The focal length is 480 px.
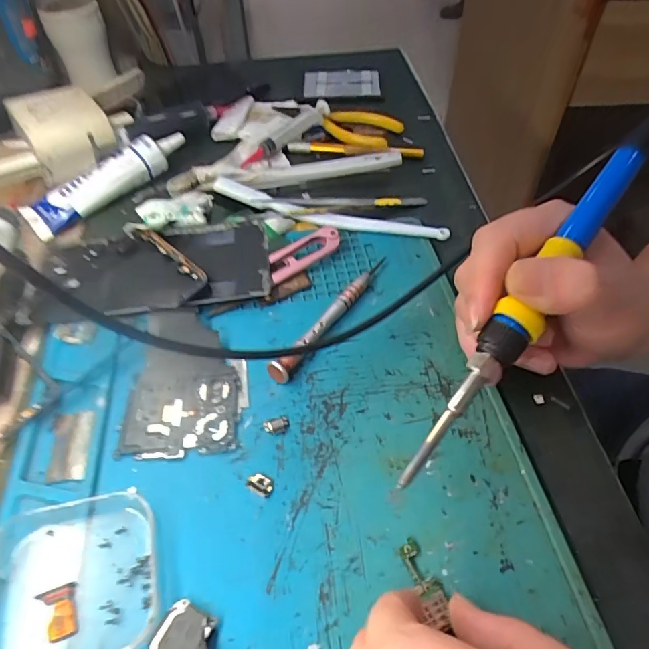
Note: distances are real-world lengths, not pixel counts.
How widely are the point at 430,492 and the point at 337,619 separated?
0.220ft

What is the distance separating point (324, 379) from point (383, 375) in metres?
0.033

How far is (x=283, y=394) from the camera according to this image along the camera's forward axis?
0.866 feet

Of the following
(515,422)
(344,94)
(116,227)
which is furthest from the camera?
(344,94)

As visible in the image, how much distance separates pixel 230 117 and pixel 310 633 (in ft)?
1.347

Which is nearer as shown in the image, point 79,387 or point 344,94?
point 79,387

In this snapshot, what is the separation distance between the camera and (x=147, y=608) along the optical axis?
0.198 m

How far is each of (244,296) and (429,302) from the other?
0.115 metres

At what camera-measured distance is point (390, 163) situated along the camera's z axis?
377mm

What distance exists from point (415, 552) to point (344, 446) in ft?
0.192

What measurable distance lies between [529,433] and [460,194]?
7.96 inches

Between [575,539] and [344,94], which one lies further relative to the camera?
[344,94]

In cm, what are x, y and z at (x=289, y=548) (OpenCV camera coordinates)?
(-1.5, 9.8, 21.3)

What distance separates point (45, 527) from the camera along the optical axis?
0.696ft

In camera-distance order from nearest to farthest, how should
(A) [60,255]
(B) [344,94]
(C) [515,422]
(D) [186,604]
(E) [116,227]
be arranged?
(D) [186,604], (C) [515,422], (A) [60,255], (E) [116,227], (B) [344,94]

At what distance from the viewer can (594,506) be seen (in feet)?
0.721

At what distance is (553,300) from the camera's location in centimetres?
19.3

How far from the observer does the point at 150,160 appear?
38.5 centimetres

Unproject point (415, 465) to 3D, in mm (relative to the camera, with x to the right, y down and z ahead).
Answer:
(37, 58, 199)

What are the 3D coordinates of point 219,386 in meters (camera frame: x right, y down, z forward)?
(-0.057, 0.034, 0.265)

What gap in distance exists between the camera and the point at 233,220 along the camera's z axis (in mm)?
341

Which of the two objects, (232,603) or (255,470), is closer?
(232,603)

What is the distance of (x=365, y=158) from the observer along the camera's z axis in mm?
376
